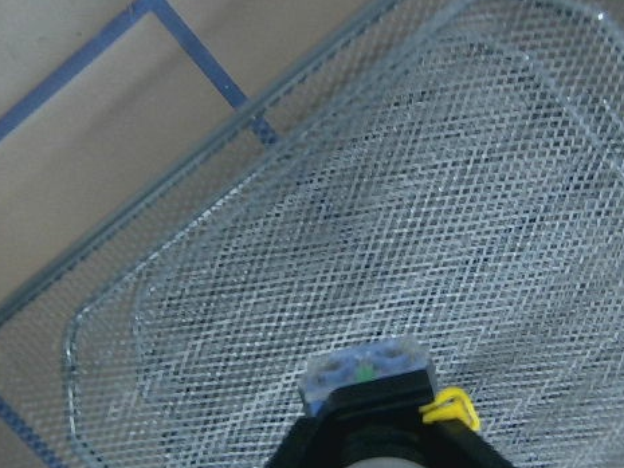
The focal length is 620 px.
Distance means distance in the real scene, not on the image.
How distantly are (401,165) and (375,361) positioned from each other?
17.6cm

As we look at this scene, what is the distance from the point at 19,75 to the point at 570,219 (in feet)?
1.026

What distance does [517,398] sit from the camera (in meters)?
0.330

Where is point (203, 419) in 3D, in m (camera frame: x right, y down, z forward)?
(-0.060, 0.103, 0.350)

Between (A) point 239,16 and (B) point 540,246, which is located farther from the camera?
(A) point 239,16

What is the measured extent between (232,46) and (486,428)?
25.2 cm

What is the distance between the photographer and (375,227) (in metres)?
0.339

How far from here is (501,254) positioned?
32.8cm

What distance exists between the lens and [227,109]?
0.357 m

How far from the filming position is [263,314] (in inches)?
13.53

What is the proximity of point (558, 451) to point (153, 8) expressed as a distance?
12.92 inches

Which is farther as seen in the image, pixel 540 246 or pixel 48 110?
pixel 48 110

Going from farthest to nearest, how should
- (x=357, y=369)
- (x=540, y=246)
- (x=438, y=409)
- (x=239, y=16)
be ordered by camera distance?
(x=239, y=16)
(x=540, y=246)
(x=357, y=369)
(x=438, y=409)

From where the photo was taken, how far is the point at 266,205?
0.347 metres

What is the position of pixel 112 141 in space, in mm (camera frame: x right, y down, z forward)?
(-114, -53, 360)

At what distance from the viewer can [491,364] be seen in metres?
0.329

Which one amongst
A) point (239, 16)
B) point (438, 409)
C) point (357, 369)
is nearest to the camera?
point (438, 409)

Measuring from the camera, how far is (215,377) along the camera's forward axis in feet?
1.139

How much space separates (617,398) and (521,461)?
62 millimetres

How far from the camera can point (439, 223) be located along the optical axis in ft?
1.093

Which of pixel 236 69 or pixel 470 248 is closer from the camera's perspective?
pixel 470 248

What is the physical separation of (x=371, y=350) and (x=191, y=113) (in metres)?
0.216

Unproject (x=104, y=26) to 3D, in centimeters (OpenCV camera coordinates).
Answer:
(-11.6, -11.6, 35.1)
